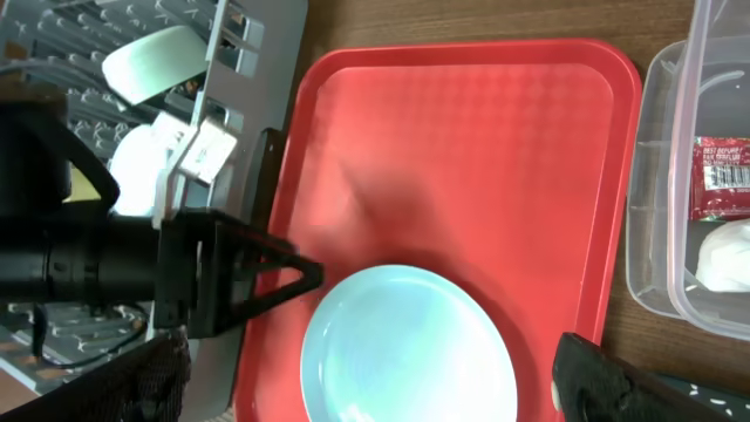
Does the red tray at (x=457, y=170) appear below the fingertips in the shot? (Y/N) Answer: N.
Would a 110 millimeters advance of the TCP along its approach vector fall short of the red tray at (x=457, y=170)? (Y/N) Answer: Y.
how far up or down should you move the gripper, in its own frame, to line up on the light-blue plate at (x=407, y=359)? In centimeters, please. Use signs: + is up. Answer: -18
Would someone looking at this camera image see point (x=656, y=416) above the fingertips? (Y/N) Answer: N.
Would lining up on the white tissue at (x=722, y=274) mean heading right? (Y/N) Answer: Y.
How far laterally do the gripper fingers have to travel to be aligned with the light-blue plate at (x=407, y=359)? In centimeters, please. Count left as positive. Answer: -3
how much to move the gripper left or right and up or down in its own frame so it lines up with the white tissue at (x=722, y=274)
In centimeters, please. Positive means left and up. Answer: (-20, -5)
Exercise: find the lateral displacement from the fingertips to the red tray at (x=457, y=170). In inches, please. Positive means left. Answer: -3
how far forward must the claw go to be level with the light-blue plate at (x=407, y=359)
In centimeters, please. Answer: 17
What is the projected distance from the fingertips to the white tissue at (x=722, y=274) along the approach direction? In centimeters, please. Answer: 11
